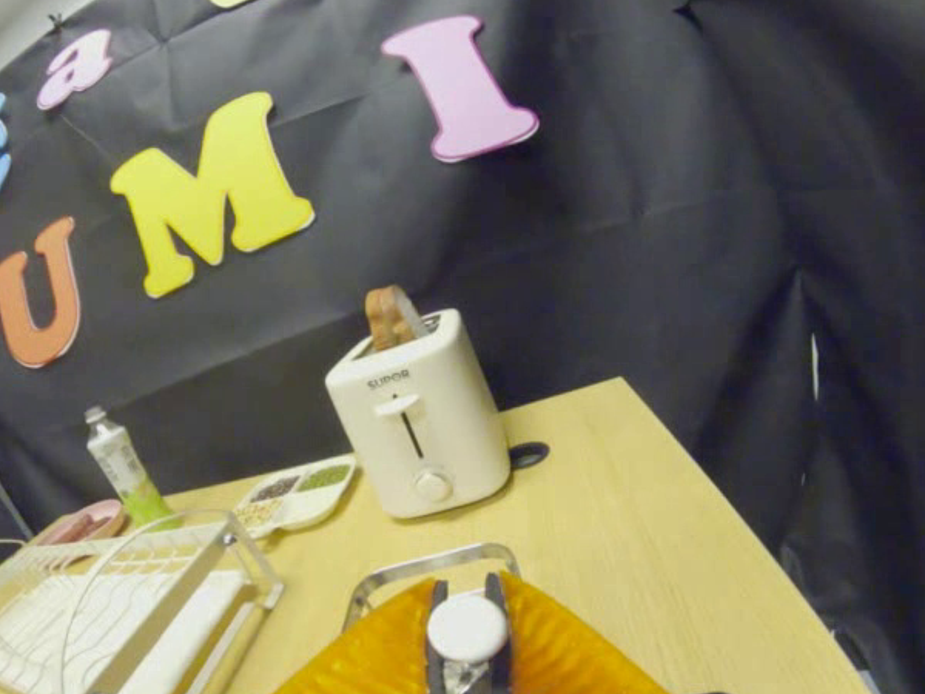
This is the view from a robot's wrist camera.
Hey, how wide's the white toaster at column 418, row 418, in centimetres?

12.5

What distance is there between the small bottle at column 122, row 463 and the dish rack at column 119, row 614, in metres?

0.270

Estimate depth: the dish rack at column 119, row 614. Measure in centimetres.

32.5

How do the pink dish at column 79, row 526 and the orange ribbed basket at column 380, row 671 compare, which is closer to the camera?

orange ribbed basket

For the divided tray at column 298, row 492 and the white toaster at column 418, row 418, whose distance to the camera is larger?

divided tray

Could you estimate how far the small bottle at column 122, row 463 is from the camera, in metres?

0.525

